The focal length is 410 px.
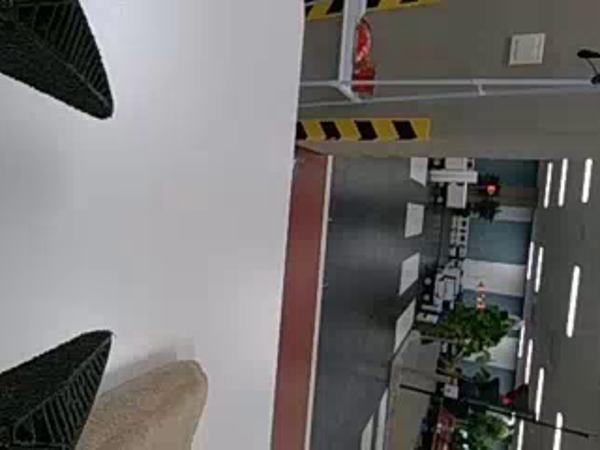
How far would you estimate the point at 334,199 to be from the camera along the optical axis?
3368 mm

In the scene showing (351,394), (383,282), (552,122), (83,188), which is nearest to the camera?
(83,188)

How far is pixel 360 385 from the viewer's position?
473.6cm

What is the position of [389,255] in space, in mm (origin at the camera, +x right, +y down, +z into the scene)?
(1190, 418, 5570)

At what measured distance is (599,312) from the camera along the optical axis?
587.9 cm

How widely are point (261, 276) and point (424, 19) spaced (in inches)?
73.08

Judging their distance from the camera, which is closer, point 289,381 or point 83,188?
point 83,188

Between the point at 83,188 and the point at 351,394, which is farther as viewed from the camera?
the point at 351,394

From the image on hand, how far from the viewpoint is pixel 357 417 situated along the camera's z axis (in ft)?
15.54

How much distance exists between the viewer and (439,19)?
190.2 cm

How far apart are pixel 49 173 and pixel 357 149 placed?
240.3 cm

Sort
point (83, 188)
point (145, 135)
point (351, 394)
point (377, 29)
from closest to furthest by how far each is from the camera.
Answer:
point (83, 188), point (145, 135), point (377, 29), point (351, 394)

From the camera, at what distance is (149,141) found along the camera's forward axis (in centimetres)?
32.3

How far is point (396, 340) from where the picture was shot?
6.66 m

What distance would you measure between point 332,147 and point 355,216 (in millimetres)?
1524

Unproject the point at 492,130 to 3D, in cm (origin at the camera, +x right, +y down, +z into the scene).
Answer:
(84.4, -41.8, 183.5)

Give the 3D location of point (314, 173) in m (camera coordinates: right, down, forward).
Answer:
(0.094, -0.365, 2.890)

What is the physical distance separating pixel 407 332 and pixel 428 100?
21.387ft

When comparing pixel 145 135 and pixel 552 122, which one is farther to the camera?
pixel 552 122

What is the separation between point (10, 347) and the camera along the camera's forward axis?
23.6cm

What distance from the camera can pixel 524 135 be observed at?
1847 millimetres

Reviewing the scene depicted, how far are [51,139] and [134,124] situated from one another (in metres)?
0.07

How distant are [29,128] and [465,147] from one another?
2261 mm
